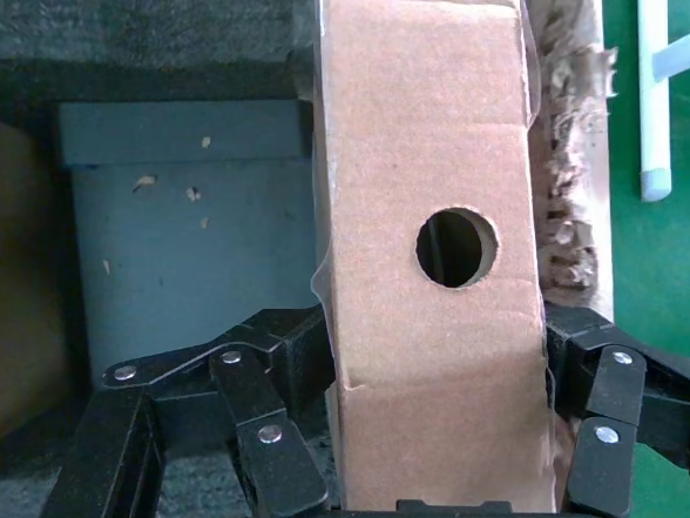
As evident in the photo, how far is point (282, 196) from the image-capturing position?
0.365 meters

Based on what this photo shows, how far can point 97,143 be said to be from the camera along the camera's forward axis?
1.124ft

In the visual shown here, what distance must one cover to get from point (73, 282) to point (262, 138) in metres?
0.160

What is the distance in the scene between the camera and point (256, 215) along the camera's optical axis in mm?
365

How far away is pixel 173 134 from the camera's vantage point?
13.64 inches

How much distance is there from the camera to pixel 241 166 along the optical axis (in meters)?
0.360

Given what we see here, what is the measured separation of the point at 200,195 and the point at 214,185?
0.012 metres

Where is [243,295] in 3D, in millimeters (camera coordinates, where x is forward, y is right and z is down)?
(370, -70, 26)

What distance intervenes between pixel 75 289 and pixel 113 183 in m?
0.076

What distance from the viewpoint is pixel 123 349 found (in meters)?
0.367

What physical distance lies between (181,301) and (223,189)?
0.082m

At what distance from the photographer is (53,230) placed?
1.169ft

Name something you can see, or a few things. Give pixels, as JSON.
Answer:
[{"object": "cardboard box", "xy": [432, 157]}]

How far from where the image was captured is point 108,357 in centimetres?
36.7

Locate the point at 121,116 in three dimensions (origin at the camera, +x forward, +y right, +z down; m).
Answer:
(0.342, -0.141, -0.090)
